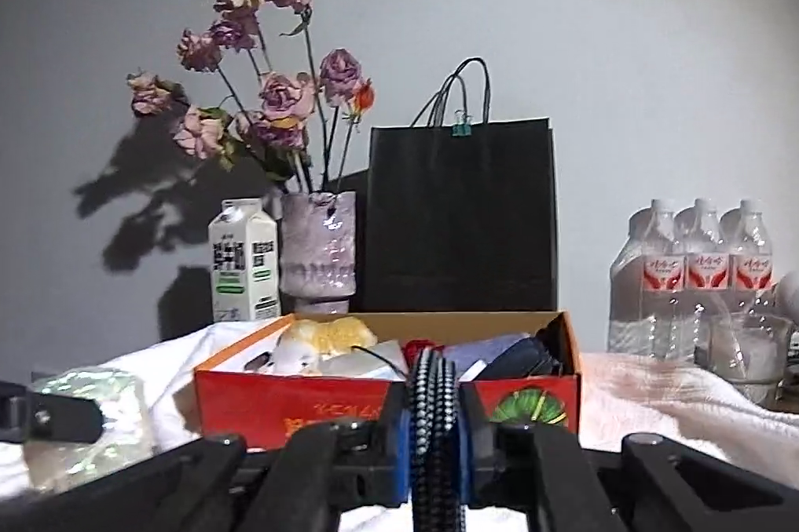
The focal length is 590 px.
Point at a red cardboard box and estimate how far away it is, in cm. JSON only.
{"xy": [257, 406], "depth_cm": 46.1}
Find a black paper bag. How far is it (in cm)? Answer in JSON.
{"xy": [462, 204], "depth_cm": 74.7}
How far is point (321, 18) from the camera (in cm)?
89.3
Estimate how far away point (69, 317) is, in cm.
113.9
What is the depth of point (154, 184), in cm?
103.1
